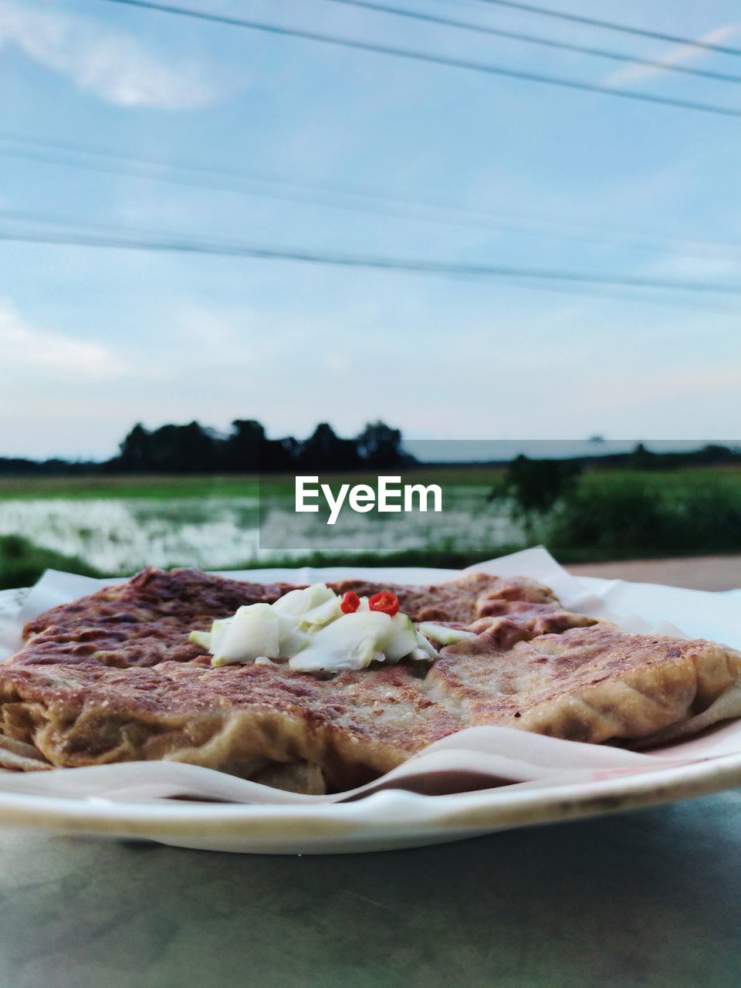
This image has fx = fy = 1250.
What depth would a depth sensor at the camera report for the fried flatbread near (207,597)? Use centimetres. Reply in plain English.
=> The depth of the fried flatbread near (207,597) is 40cm.
